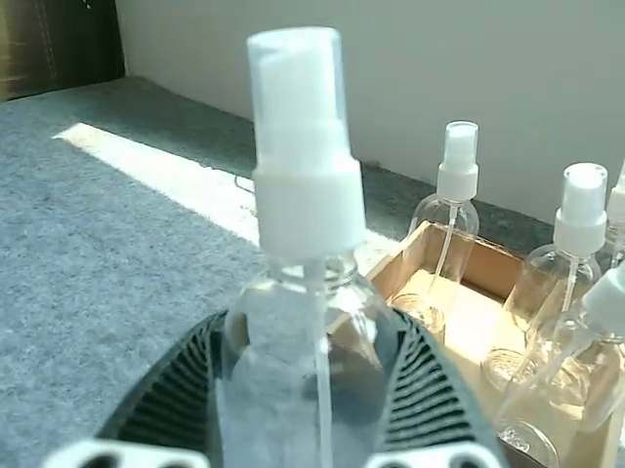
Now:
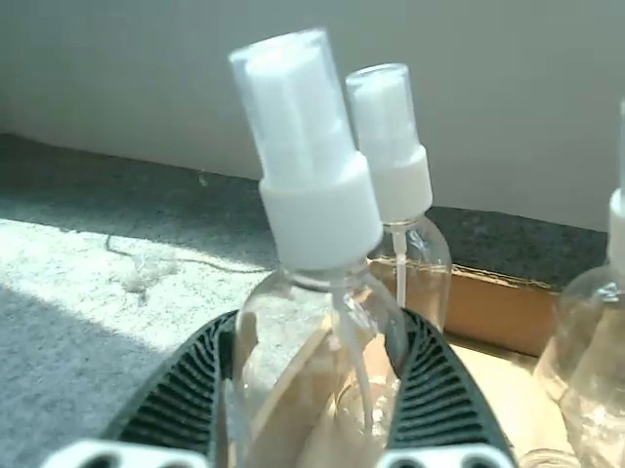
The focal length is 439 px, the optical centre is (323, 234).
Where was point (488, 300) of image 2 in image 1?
[495, 264]
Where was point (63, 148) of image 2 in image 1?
[186, 98]
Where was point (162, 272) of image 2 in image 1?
hidden
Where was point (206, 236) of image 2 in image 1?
hidden
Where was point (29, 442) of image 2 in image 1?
[210, 288]
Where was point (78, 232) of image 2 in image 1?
[213, 169]
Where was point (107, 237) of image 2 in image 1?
[235, 176]
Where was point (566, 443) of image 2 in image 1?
[522, 349]
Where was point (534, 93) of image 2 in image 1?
[563, 131]
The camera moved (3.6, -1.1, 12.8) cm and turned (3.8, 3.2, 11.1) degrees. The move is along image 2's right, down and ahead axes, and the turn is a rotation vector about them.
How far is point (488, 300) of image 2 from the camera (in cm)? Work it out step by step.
Same point in image 1: (495, 264)
Lens distortion: small
Corrected for the turn = (495, 264) rotated by (-3.8, -3.2, -11.1) degrees = (473, 261)
Disparity in y = 261 − 300 = -39 px
Pixels from centre = 261 − 234 = 27 px
Depth = (focal length × move down − pixels from centre × move ahead) / disparity = (439 × (-1.1) − 27 × 12.8) / (-39) = (-482.9 − 345.6) / (-39) = -828.5 / (-39) = 21.2 cm
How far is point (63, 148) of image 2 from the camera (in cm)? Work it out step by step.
Same point in image 1: (186, 98)
Lens distortion: small
Corrected for the turn = (186, 98) rotated by (-3.8, -3.2, -11.1) degrees = (140, 158)
Disparity in x = 140 − 63 = 77 px
Pixels from centre = 140 − 323 = -183 px
Depth = (focal length × move right − pixels from centre × move ahead) / disparity = (439 × 3.6 − (-183) × 12.8) / 77 = (1580.4 − (-2342.4)) / 77 = 3922.8 / 77 = 50.9 cm
